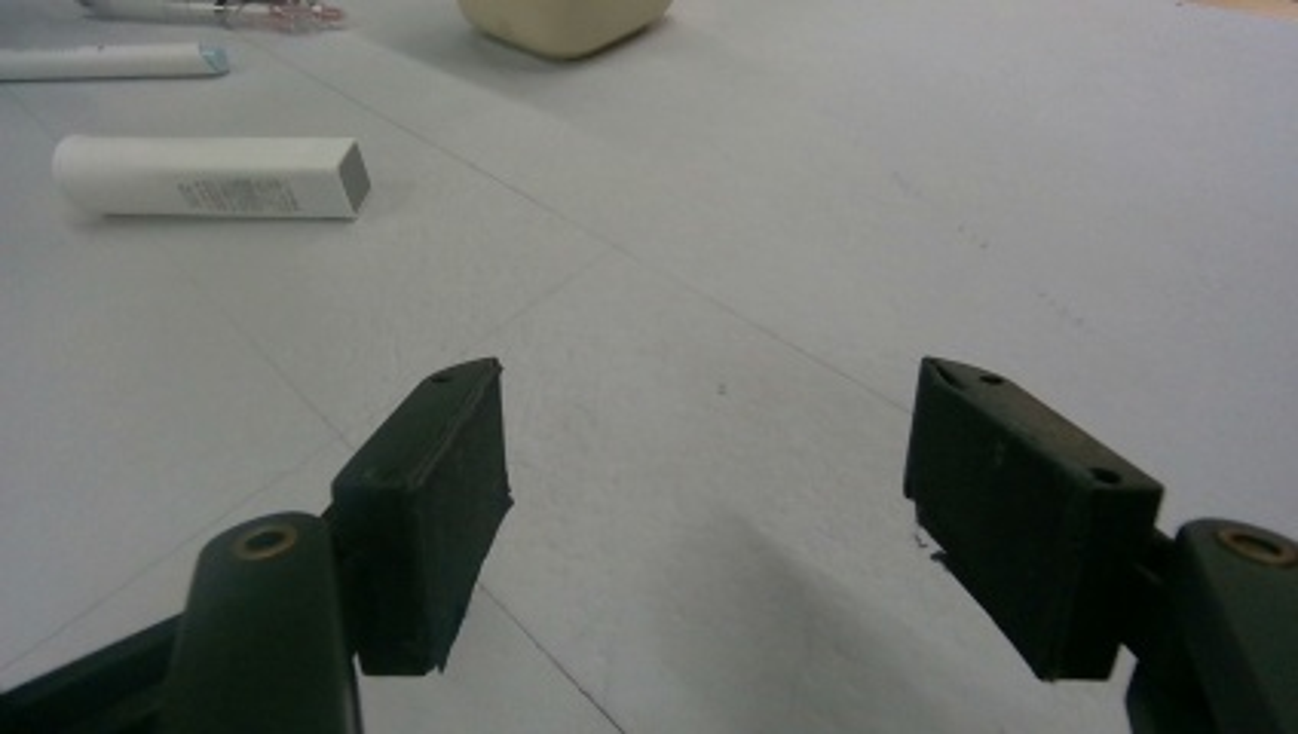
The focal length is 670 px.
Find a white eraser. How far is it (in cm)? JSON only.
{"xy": [172, 175], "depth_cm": 20.0}
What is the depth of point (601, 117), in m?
0.251
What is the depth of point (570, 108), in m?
0.256
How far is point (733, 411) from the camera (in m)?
0.157
